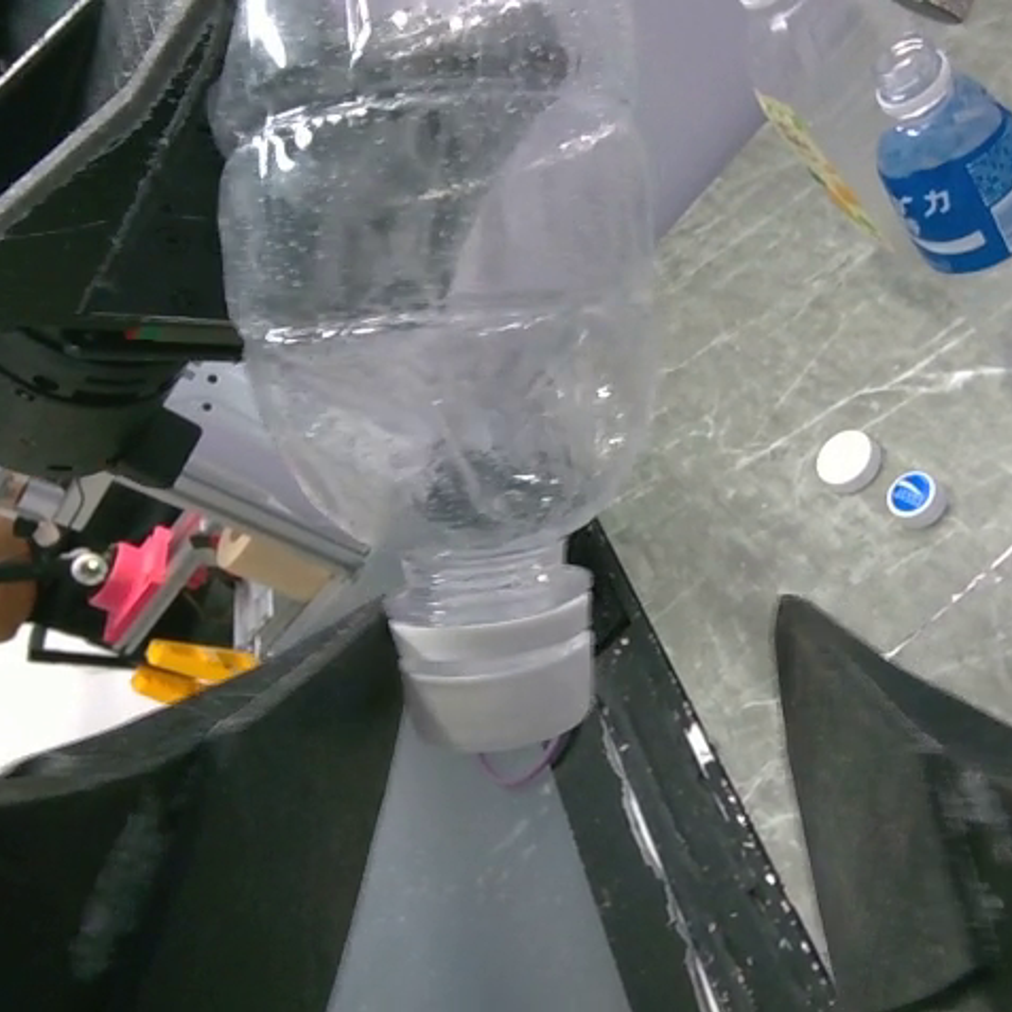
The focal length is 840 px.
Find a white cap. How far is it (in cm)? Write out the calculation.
Pixel: (849, 457)
Endpoints: (824, 443), (873, 478)
Apparent size = √((873 − 824)² + (478 − 443)²) = 60 px
True size ≈ 4.0 cm
Distance from the camera = focal length × true size ÷ apparent size = 840 × 4.0 ÷ 60 = 56.0 cm
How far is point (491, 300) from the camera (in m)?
0.10
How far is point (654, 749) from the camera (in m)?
0.55
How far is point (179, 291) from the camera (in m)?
0.16
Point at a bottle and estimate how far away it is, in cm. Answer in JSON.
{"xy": [968, 179], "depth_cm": 37.1}
